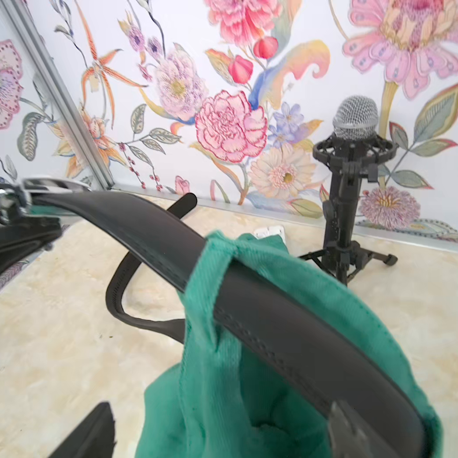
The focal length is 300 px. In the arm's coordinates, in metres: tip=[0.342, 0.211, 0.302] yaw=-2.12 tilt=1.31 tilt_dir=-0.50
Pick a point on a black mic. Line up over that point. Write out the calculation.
Black mic: at (354, 119)
Going straight down, the gripper lands: below the picture
Gap right in the picture ≈ 0.147 m
Gap up in the picture ≈ 0.316 m
Picture right, in the arm's axes = (cos(yaw), sin(yaw)) = (cos(-2.12), sin(-2.12)) = (-0.522, -0.853)
Picture up, in the arm's axes = (-sin(yaw), cos(yaw)) = (0.853, -0.522)
Move = gap right × picture right + gap up × picture up = 0.147 × (-0.522, -0.853) + 0.316 × (0.853, -0.522) = (0.193, -0.290) m
New position = tip + move = (0.342, 0.211) + (0.193, -0.290) = (0.535, -0.079) m
Distance to move = √(0.193² + (-0.290)²) = 0.348 m
Lined up already (within 0.02 m)? 0.348 ≥ 0.02, so no
